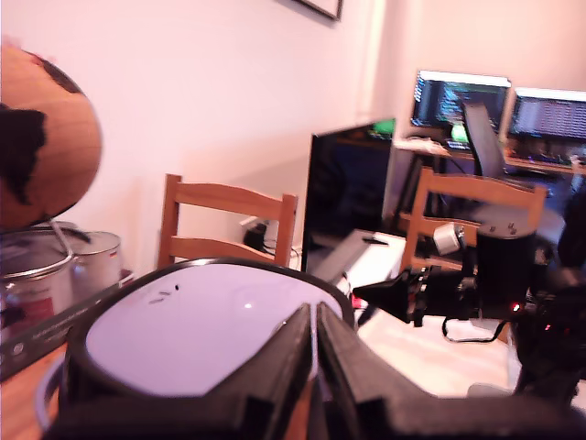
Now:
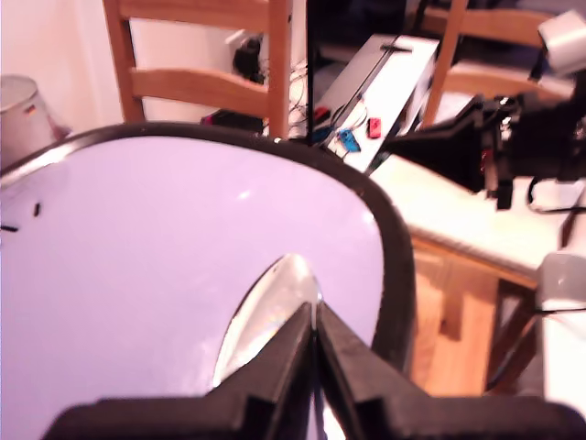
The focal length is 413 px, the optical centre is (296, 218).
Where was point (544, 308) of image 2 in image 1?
hidden
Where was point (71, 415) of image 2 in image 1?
on the gripper
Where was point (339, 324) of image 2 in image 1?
on the gripper
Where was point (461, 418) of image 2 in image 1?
on the gripper
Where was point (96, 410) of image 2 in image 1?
on the gripper
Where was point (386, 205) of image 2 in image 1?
[343, 301]
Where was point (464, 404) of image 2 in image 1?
on the gripper
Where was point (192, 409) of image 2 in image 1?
on the gripper
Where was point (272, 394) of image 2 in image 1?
on the gripper
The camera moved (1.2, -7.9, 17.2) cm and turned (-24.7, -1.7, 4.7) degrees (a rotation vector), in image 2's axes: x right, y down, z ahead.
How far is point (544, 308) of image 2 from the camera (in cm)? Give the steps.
Match in image 1: hidden, so can't triangulate
Depth ≈ 36.8 cm
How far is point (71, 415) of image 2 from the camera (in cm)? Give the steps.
Match in image 1: it moves with the camera, so can't triangulate
Depth ≈ 5.6 cm
